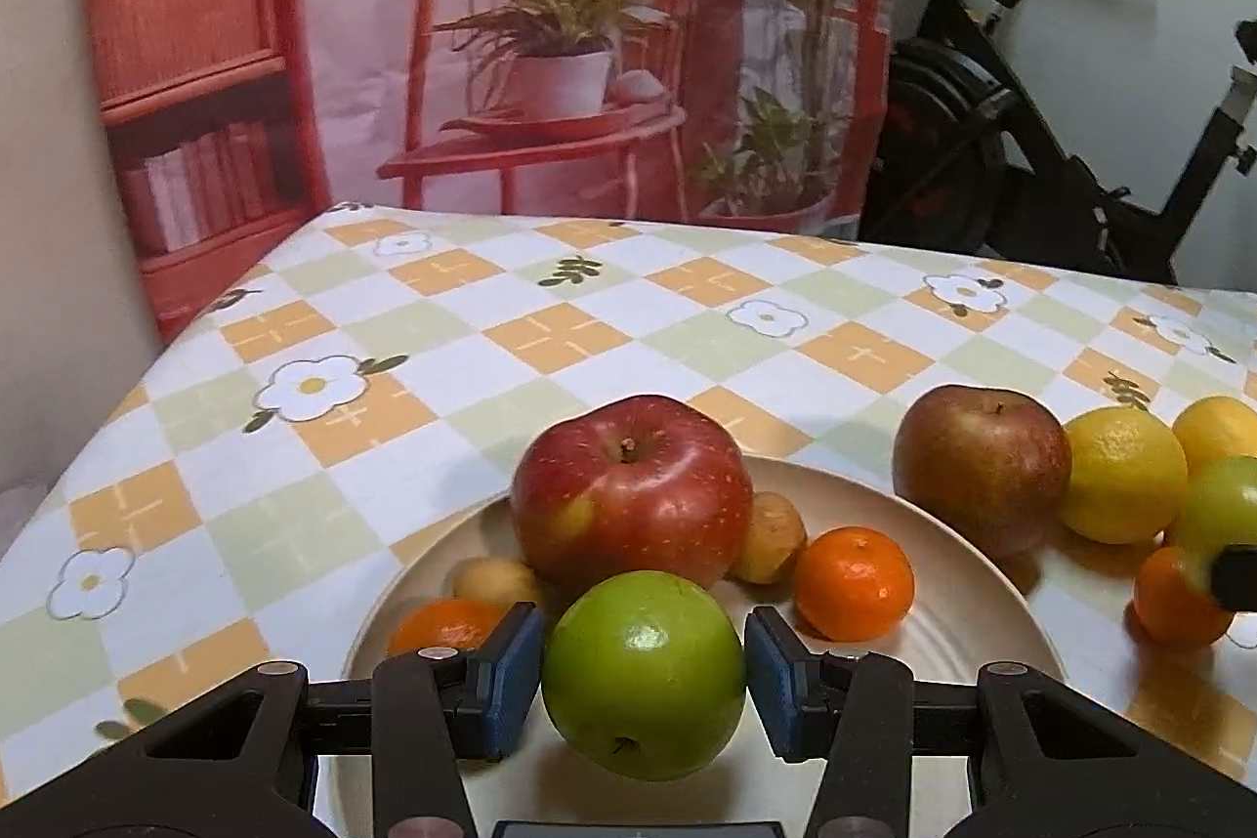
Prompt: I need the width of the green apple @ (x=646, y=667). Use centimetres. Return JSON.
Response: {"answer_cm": 4.2}

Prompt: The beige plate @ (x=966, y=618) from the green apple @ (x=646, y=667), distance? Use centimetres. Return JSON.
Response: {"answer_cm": 12.1}

